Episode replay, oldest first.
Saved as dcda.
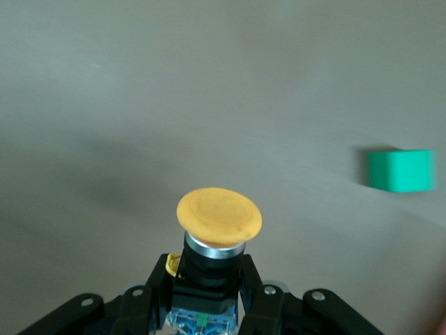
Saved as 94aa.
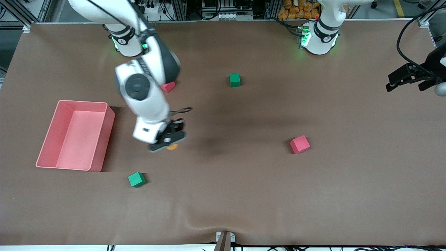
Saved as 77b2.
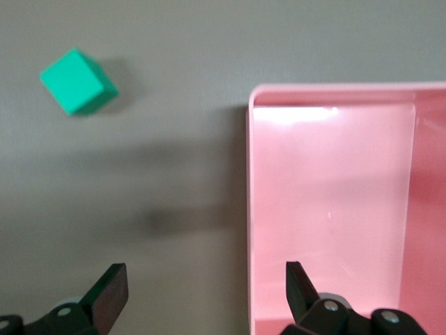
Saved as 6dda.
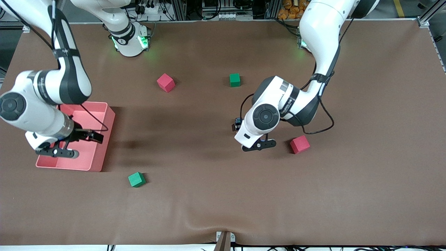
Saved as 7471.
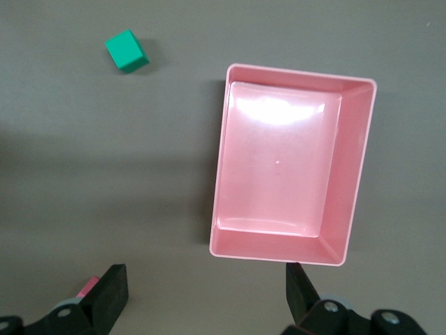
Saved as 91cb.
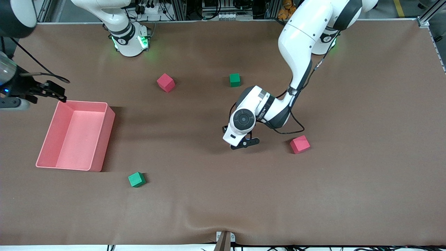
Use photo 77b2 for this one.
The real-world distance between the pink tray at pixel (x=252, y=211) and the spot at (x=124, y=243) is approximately 203 millimeters.
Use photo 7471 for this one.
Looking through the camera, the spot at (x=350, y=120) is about 493 millimeters away.
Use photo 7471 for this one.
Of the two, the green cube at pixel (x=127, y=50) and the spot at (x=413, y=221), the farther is the spot at (x=413, y=221).
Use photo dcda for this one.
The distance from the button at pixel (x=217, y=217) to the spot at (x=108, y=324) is 60 millimeters.
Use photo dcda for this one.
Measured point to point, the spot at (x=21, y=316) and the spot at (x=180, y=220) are 394 millimeters apart.
